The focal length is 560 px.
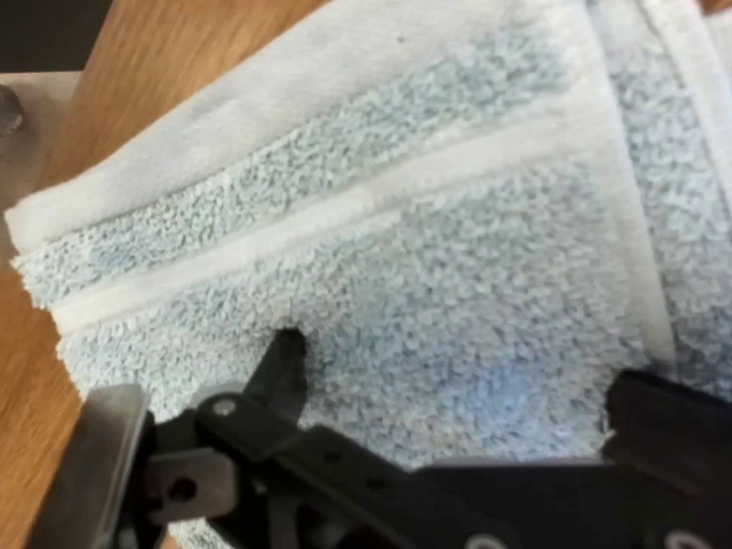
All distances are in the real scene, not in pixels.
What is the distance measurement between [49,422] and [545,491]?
0.20 meters

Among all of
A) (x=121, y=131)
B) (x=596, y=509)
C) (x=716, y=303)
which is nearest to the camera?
(x=596, y=509)

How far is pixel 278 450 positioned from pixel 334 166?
71 millimetres

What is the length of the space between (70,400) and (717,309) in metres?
0.20

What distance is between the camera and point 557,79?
11.4 centimetres

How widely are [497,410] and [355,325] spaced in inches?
1.60

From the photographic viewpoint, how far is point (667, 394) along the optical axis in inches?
4.45

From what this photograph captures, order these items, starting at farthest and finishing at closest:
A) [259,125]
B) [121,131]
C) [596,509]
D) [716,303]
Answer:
1. [121,131]
2. [259,125]
3. [716,303]
4. [596,509]

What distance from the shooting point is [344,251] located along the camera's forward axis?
13.7 centimetres

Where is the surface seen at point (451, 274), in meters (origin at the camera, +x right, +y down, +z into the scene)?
(0.020, 0.000, 0.128)

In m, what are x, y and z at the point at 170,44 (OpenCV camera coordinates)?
(-0.052, -0.061, 0.148)

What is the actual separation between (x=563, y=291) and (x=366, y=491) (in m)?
0.07

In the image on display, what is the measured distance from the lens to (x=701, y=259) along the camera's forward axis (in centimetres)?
11.5

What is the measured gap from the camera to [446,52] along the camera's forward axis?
0.12 m

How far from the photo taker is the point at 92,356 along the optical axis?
174 millimetres

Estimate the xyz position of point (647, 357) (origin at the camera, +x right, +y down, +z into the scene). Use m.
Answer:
(0.062, 0.018, 0.124)

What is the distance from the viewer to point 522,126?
11.9 centimetres

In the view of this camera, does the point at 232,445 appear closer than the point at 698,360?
Yes

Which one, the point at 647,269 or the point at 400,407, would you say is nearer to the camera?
the point at 647,269

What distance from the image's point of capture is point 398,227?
0.13 metres

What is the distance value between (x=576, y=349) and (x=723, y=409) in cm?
3.0

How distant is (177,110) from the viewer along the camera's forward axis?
0.14 metres
